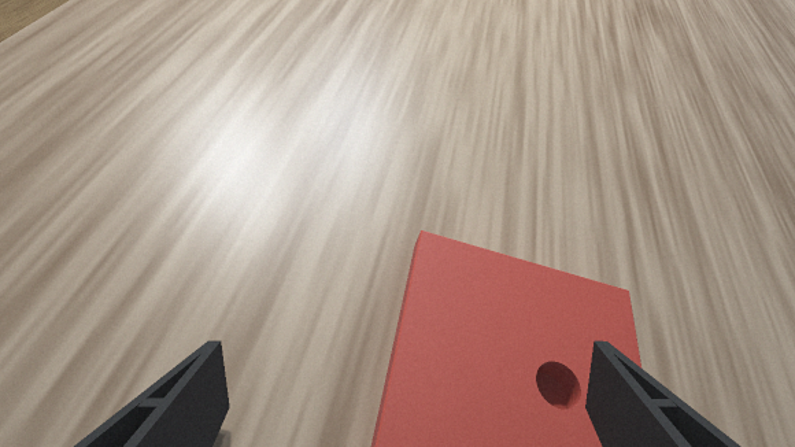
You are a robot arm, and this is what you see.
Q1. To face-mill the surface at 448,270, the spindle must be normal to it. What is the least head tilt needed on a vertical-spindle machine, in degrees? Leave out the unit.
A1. 0

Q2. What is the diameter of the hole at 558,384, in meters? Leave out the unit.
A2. 0.013

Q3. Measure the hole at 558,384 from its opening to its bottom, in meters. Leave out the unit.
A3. 0.008

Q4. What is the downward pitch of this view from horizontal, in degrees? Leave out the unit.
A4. 50

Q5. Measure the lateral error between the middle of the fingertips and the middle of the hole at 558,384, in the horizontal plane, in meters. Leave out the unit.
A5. 0.044

